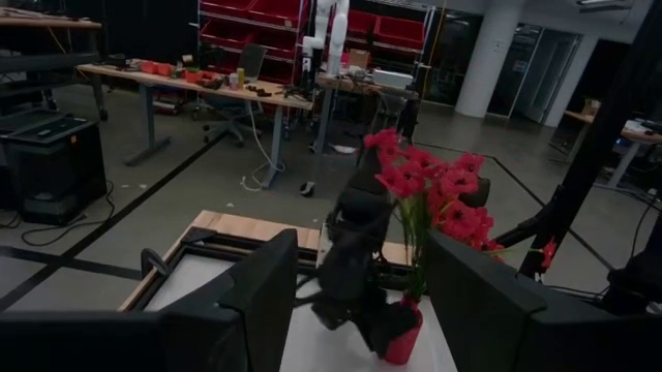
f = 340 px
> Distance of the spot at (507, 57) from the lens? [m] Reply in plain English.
Measured from the camera, the spot at (507, 57) is 6.14 metres away.
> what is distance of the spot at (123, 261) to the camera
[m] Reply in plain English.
The camera is separated from the spot at (123, 261) by 1.86 metres.
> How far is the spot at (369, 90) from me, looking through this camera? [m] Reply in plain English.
Relative to the camera, the spot at (369, 90) sits at a depth of 2.59 metres.
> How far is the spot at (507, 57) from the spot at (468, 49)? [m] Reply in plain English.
The actual distance between the spot at (507, 57) and the spot at (468, 49) is close to 0.92 metres.
